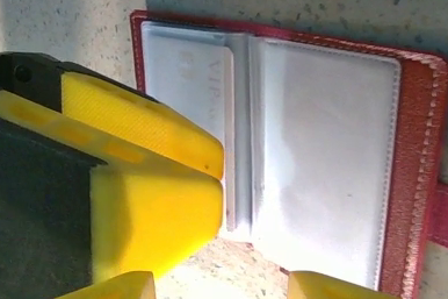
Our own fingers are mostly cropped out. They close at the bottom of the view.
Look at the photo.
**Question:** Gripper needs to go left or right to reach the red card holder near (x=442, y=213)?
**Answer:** Right.

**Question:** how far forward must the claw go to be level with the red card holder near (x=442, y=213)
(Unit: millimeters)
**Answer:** 44 mm.

